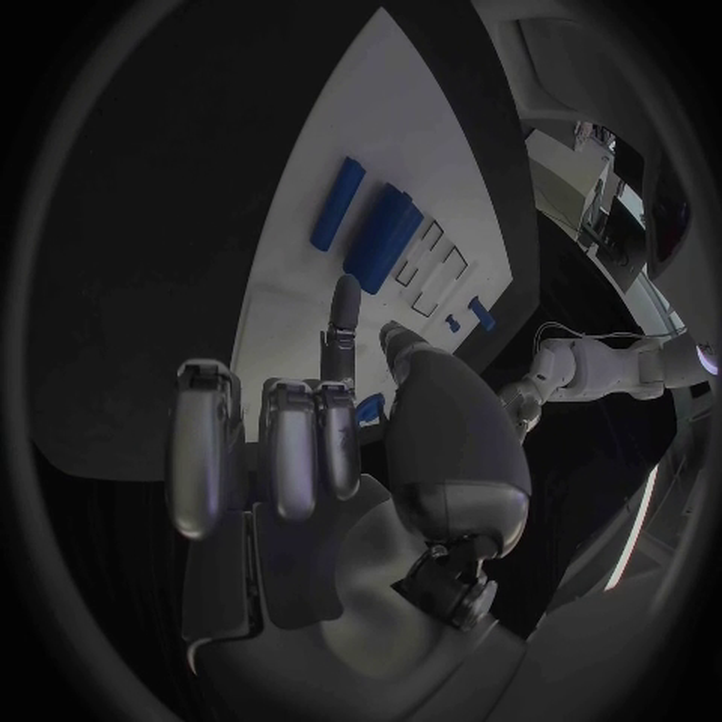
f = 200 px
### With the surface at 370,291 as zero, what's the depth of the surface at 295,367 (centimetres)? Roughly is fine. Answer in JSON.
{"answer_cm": 6}

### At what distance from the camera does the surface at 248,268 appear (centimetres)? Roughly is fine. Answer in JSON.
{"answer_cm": 13}

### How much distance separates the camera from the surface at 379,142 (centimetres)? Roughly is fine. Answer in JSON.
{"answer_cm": 10}

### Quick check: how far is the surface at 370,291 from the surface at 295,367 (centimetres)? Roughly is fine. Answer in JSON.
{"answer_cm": 11}

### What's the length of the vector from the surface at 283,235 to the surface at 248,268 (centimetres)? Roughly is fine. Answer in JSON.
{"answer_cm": 3}

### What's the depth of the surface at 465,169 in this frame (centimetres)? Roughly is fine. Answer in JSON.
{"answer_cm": 14}

